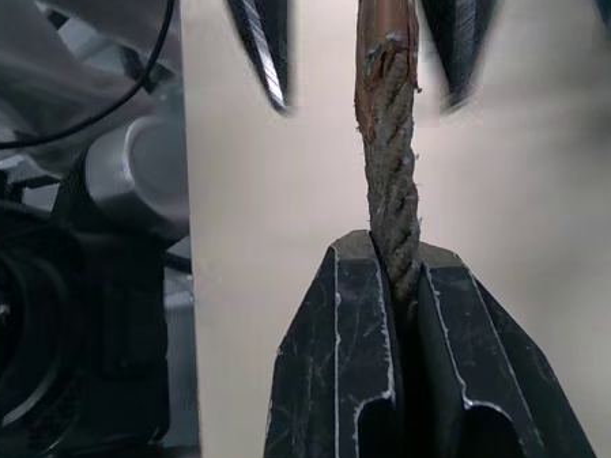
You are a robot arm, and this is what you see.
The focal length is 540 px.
> What is the true 3D distance from the spot at pixel x=432, y=299 to the spot at pixel x=387, y=188? Give it in centimetres. Answer in JSON.
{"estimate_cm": 1.7}
> what depth is the spot at pixel x=191, y=31 at
Give it in centimetres. Answer in JSON.
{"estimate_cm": 25.3}
> which one is more distant the spot at pixel x=188, y=61 or the spot at pixel x=564, y=11
Answer in JSON.
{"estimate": "spot at pixel x=188, y=61"}
> The spot at pixel x=432, y=299 or the spot at pixel x=108, y=317, farther from camera? Answer in JSON.
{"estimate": "spot at pixel x=108, y=317"}
> What is the distance between the camera and the spot at pixel x=387, y=188? Give it in centimetres. Answer in JSON.
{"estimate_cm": 7.5}
> Work out how far the spot at pixel x=564, y=11 is from the spot at pixel x=191, y=31. Give it in centimetres. Answer in JSON.
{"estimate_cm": 16.7}
> How far back from the lens is the spot at pixel x=229, y=140? Give it in centimetres. Answer in JSON.
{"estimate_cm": 22.6}
> Tell me the distance between the spot at pixel x=188, y=61 and the spot at pixel x=229, y=140. Give it in centimetres. Answer in JSON.
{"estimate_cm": 5.3}
